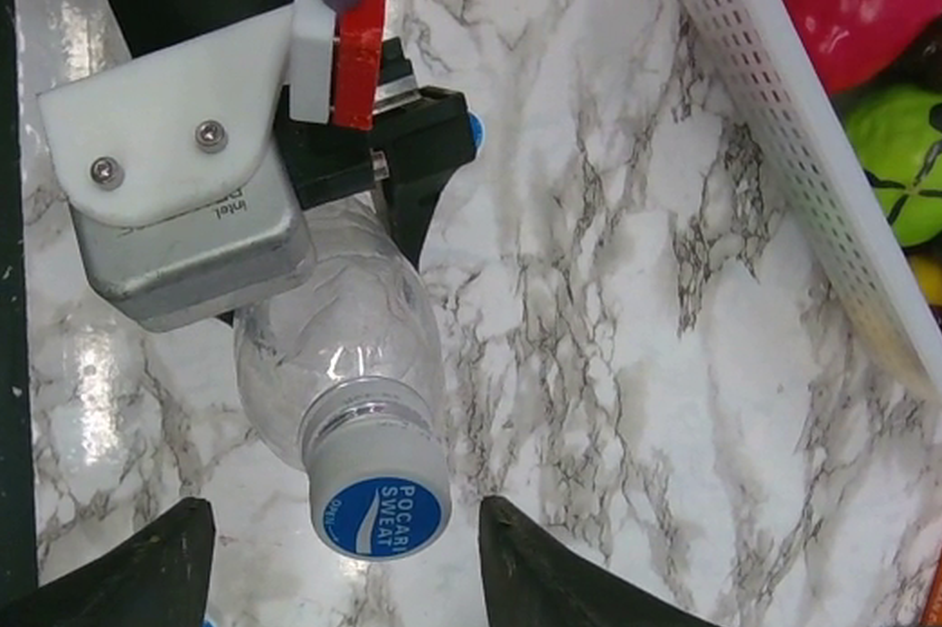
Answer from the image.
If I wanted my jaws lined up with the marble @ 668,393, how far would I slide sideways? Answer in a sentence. Laterally, the marble @ 668,393 lies away from the gripper tips by 19cm right.
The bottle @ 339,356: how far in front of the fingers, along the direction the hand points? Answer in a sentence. Depth-wise, along the approach, the bottle @ 339,356 lies in front of the fingers by 4cm.
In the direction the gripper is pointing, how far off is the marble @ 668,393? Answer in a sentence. To be level with the marble @ 668,393, the gripper must still advance 21cm.
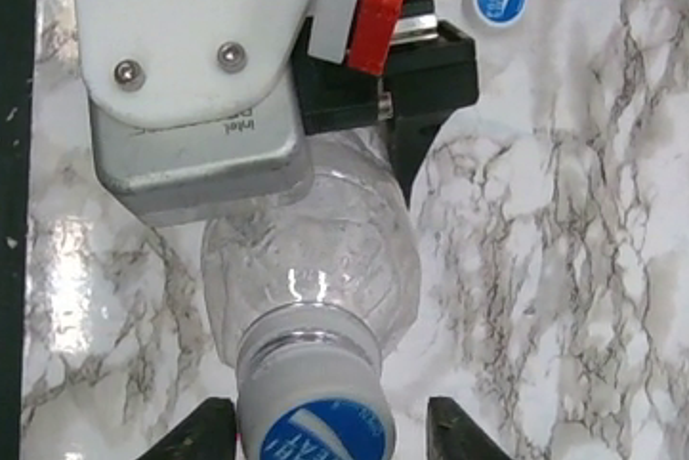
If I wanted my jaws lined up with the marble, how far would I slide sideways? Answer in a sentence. Laterally, the marble lies away from the gripper tips by 17cm right.
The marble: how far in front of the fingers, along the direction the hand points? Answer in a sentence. Depth-wise, along the approach, the marble lies in front of the fingers by 23cm.
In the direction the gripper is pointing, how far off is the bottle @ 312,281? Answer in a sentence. To be level with the bottle @ 312,281, the gripper must still advance 3cm.
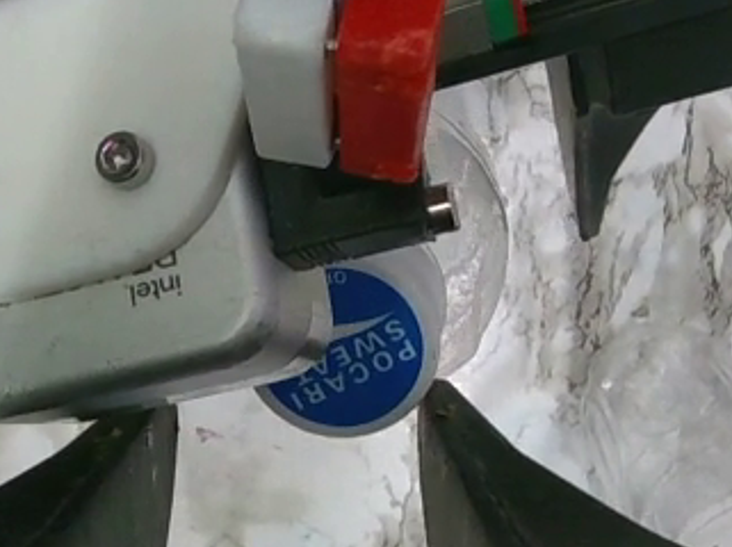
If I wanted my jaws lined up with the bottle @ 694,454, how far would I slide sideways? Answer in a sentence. Laterally, the bottle @ 694,454 lies away from the gripper tips by 16cm right.
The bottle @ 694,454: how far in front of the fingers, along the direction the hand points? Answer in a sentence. Depth-wise, along the approach, the bottle @ 694,454 lies in front of the fingers by 10cm.
